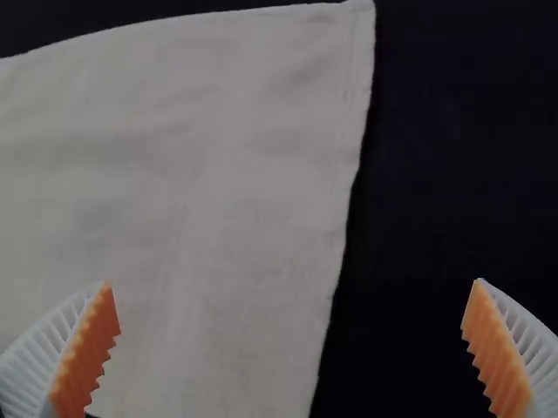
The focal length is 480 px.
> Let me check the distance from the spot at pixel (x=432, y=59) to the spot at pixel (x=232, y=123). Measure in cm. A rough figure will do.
roughly 12 cm
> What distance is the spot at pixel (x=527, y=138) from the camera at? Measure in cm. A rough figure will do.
roughly 22 cm
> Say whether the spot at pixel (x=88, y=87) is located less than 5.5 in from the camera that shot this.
no
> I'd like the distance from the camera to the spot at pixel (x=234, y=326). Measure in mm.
roughly 211 mm
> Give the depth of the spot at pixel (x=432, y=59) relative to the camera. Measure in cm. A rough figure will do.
roughly 26 cm
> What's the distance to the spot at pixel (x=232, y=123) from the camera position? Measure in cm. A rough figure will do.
roughly 26 cm
